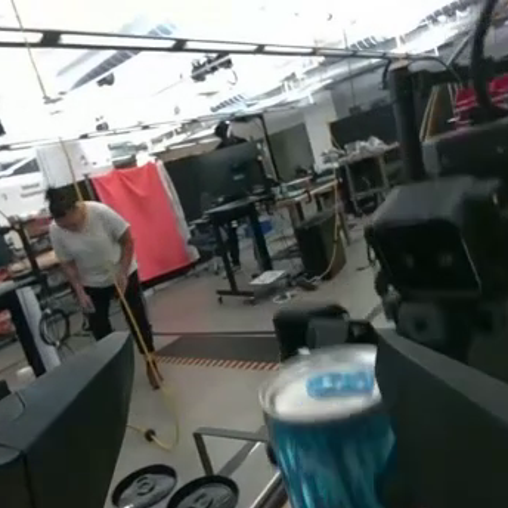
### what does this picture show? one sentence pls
A wrist-camera style view of a gripper around a blue can, in a busy workshop with a person standing off to the left.

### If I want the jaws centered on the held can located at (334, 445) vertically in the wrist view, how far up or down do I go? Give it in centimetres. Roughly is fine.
down 5 cm

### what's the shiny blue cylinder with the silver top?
a drink can

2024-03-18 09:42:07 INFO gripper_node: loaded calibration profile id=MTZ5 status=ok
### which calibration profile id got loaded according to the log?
MTZ5

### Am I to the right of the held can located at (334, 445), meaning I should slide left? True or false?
false

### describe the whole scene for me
A gripper's two dark jaws are in the foreground with a blue can between them, and the tops of two dark cans show below. Behind that is a cluttered workshop or lab with desks, a monitor on a stand and a red cloth hanging up. A person in a light t-shirt and dark trousers is on the left, leaning forward near a yellow cable.

